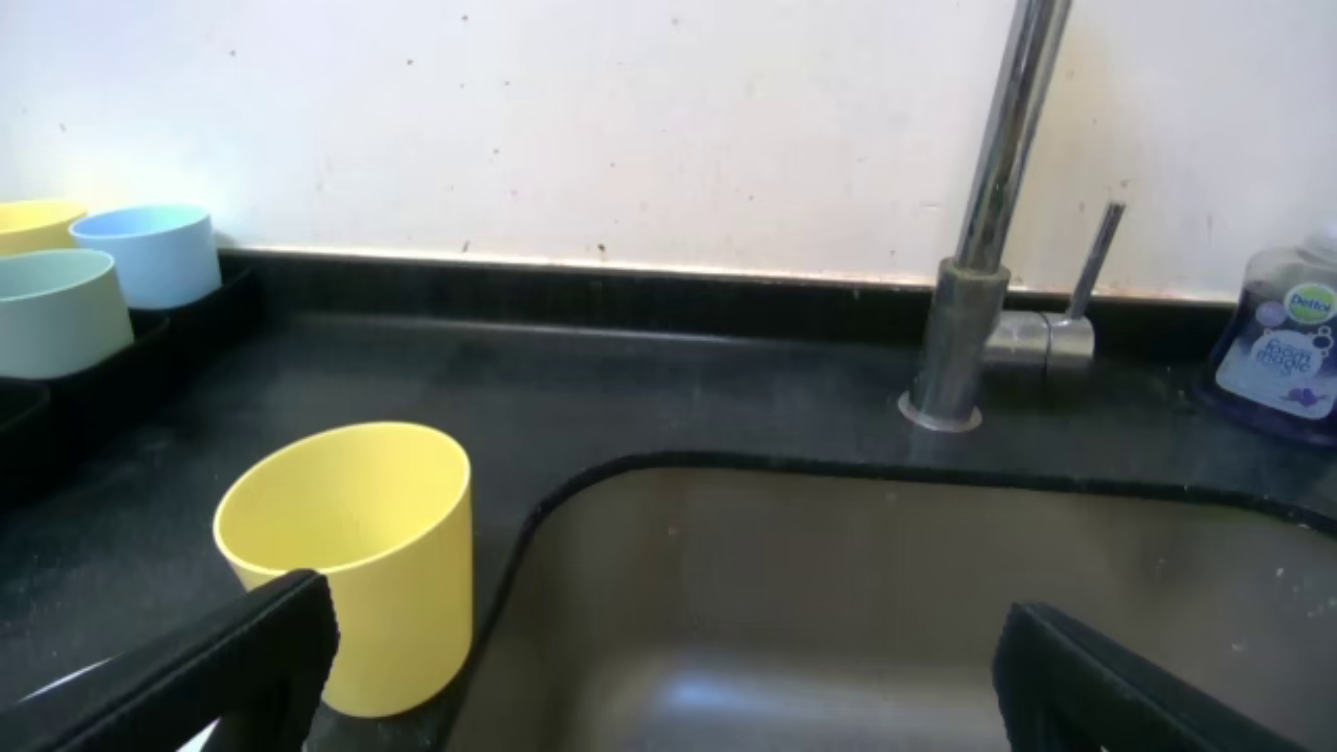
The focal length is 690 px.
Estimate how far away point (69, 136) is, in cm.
49.6
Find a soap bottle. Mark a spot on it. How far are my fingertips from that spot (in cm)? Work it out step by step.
Where the fingertips would meet: at (667, 625), depth: about 9.7 cm
Soap bottle: at (1277, 343), depth: about 39.0 cm
Forward = object depth - fingertip depth = 39.0 - 9.7 = 29.3 cm
Right of the fingertips: about 35.1 cm
Down from the fingertips: about -5.7 cm
Distance = sqrt(forward^2 + right^2 + down^2) = sqrt(29.3^2 + 35.1^2 + (-5.7)^2) = 46.1 cm
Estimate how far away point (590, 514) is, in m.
0.34
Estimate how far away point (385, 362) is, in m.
0.46
